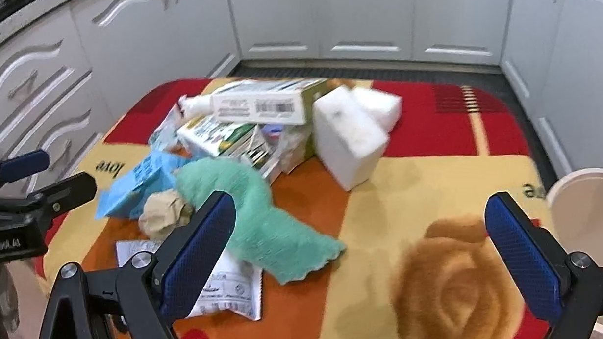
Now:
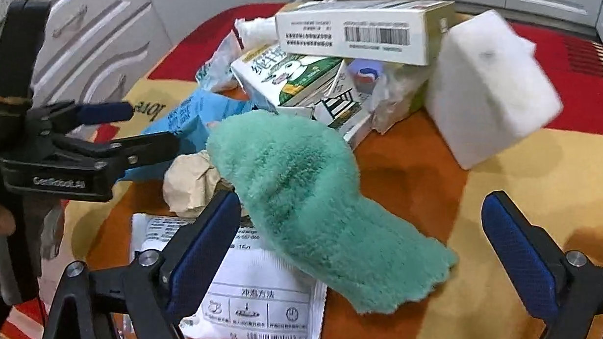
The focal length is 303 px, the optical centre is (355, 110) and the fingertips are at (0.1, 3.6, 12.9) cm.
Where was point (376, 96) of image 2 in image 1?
[280, 146]
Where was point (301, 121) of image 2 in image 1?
[233, 163]
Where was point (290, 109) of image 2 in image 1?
[225, 158]
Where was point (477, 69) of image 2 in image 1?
[331, 123]
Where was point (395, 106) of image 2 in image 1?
[292, 152]
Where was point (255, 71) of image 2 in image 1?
[197, 135]
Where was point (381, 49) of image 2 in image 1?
[278, 116]
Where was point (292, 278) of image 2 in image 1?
[237, 266]
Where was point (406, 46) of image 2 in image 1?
[293, 113]
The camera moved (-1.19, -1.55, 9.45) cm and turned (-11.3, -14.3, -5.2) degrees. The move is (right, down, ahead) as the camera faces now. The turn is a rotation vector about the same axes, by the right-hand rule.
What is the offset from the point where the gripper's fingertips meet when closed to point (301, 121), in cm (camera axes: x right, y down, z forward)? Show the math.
Same point in image 1: (233, 163)
Lens distortion: too large to triangulate
Depth: about 14.0 cm
Right of the camera = (x - centre x) * depth / focal length = (301 - 355) * 14.0 / 303 = -2.5 cm
Down from the camera = (y - centre y) * depth / focal length = (121 - 110) * 14.0 / 303 = 0.5 cm
Offset = (right, down, depth) - fingertips = (-2.5, 0.5, 14.0) - (0.1, 3.6, 12.9) = (-2.6, -3.1, 1.1) cm
Between the fingers? no
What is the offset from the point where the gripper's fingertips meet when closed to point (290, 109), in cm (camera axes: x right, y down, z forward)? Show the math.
Same point in image 1: (225, 158)
Lens distortion: too large to triangulate
Depth: about 16.1 cm
Right of the camera = (x - centre x) * depth / focal length = (290 - 355) * 16.1 / 303 = -3.5 cm
Down from the camera = (y - centre y) * depth / focal length = (109 - 110) * 16.1 / 303 = -0.1 cm
Offset = (right, down, depth) - fingertips = (-3.5, -0.1, 16.1) - (0.1, 3.6, 12.9) = (-3.6, -3.7, 3.2) cm
Between the fingers? no
